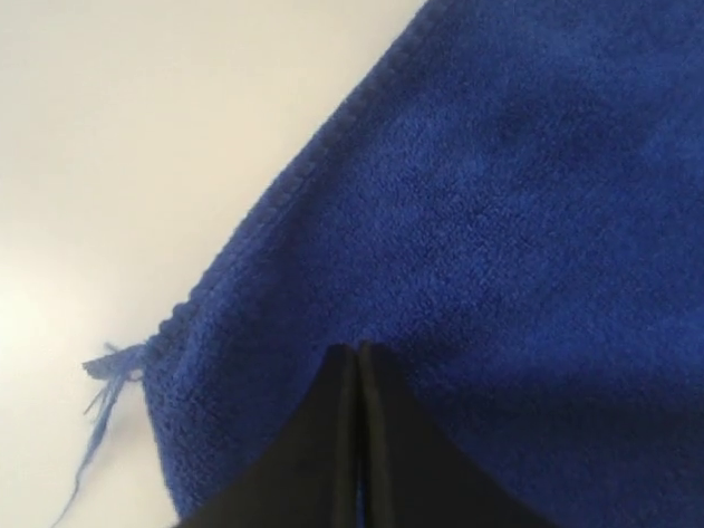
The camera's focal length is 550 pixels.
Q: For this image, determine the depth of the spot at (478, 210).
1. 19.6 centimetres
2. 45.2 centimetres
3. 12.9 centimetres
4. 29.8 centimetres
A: 3
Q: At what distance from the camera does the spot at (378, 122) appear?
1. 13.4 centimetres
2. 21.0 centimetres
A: 1
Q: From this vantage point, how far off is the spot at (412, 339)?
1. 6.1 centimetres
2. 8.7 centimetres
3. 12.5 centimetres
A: 3
